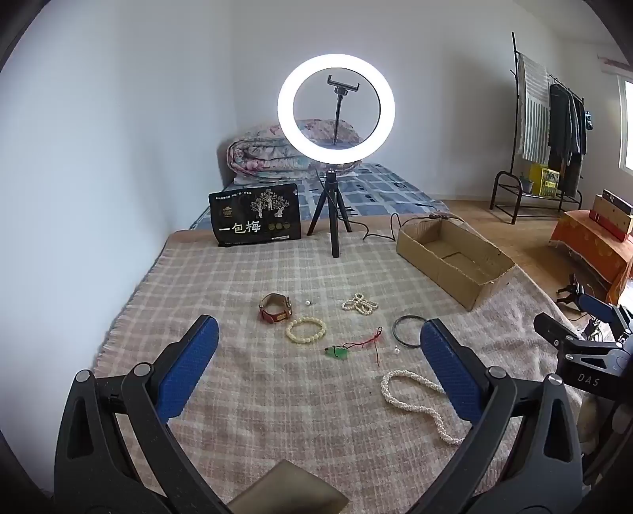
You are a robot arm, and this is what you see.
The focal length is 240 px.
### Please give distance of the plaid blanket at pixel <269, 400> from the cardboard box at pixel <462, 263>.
From the plaid blanket at pixel <269, 400> to the cardboard box at pixel <462, 263> it is 509 millimeters.

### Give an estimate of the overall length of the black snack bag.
The longest measurement of the black snack bag is around 234 millimeters.

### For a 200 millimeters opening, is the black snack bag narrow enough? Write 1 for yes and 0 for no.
1

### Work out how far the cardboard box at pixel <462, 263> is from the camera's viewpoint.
The range from the camera to the cardboard box at pixel <462, 263> is 516 millimeters.

